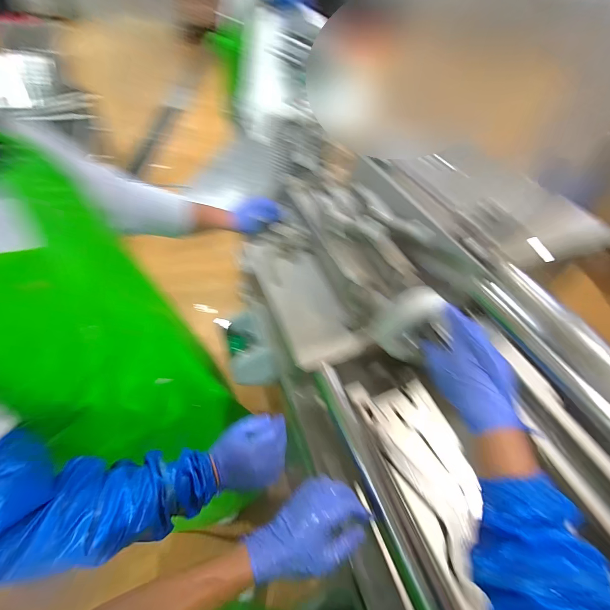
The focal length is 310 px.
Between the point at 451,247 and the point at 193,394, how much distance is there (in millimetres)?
568

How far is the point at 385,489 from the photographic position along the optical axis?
453 mm

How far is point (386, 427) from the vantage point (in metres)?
0.585

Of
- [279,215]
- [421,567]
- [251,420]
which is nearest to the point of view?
[421,567]

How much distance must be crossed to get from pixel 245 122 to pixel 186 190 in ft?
1.568

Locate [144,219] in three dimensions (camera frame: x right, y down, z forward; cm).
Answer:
(-34.9, -18.7, 66.9)

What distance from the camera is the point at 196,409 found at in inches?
23.63

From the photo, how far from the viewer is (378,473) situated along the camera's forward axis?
18.38 inches

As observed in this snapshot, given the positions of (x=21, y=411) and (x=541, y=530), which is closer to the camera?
(x=541, y=530)

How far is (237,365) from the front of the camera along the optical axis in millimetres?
778

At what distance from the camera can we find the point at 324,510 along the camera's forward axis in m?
0.394

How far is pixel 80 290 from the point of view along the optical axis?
40.5cm

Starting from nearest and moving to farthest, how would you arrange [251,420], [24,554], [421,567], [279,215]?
[24,554] → [421,567] → [251,420] → [279,215]

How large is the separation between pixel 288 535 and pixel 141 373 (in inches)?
12.61

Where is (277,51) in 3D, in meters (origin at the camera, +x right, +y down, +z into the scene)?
(-0.148, -1.363, 1.650)

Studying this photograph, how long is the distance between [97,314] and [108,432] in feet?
0.605

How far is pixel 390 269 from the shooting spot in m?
0.594

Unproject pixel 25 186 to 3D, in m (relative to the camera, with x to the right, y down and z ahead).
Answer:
(-0.323, -0.136, 0.355)

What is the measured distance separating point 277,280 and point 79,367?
401 millimetres

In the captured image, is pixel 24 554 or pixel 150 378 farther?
pixel 150 378

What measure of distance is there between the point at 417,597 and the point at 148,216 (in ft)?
2.612

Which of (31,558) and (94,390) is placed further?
(94,390)

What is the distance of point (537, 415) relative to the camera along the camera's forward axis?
0.596 m
